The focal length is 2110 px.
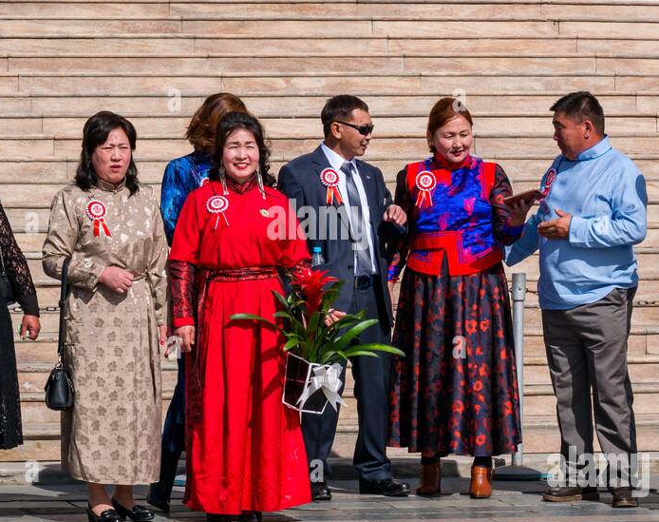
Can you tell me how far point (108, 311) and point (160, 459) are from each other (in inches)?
26.4

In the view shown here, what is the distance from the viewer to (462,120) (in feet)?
31.5

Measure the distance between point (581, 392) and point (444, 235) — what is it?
950mm

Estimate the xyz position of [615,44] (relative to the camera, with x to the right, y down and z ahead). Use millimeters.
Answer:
(2124, -1606, 15659)

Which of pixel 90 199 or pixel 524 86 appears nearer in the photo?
pixel 90 199

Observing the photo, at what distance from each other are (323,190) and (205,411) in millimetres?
1371

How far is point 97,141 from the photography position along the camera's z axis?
8.85 meters

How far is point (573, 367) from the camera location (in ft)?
31.5

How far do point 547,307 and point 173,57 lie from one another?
5.74 metres

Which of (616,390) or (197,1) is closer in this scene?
(616,390)

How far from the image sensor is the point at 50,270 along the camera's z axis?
8.75 metres

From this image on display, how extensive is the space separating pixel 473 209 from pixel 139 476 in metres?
2.03

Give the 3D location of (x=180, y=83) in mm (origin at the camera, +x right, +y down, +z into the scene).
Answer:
(-1008, -1205, 14304)

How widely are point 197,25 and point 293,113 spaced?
1.60 meters

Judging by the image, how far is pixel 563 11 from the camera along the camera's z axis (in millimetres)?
16009

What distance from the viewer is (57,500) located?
941 centimetres

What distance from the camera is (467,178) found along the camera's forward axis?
9638 mm

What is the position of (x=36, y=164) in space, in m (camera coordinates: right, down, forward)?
(-1.81, -0.60, 13.01)

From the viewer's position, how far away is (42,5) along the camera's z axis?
49.6 feet

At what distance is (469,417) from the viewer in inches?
376

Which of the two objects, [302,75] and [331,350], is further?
[302,75]
